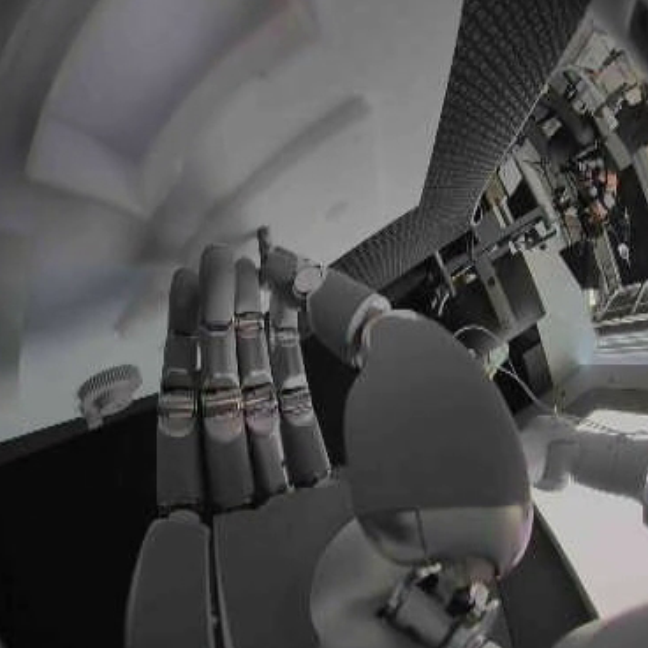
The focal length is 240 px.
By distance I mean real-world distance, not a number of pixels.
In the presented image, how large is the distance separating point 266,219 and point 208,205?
37 mm

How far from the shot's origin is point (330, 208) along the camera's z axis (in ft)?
0.50

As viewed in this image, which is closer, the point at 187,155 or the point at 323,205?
the point at 187,155

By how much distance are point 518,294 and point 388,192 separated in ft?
4.00

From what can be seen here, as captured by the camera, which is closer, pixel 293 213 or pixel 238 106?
pixel 238 106

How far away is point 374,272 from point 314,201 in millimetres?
309

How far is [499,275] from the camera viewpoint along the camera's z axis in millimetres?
1033

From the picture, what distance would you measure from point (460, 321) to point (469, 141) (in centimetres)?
111.0

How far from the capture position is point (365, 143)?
113mm

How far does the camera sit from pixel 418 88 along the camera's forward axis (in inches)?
3.58

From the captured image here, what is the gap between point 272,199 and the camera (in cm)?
11.6

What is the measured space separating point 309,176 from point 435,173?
147 mm

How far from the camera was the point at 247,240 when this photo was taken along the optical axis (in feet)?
0.44

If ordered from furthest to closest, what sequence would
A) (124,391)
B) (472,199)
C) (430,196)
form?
(472,199)
(430,196)
(124,391)

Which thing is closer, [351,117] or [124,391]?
[351,117]

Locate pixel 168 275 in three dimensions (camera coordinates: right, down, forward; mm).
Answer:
(-89, -23, 118)

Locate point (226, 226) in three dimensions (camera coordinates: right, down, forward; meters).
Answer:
(-0.051, -0.041, 0.114)

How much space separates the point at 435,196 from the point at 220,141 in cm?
24.4

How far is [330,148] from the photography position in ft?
0.34

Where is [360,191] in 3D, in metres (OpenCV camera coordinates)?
(0.024, -0.074, 0.153)

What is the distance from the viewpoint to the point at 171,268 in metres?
0.12

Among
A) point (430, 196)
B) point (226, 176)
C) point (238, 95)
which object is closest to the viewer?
point (238, 95)

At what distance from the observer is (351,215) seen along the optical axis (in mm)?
181
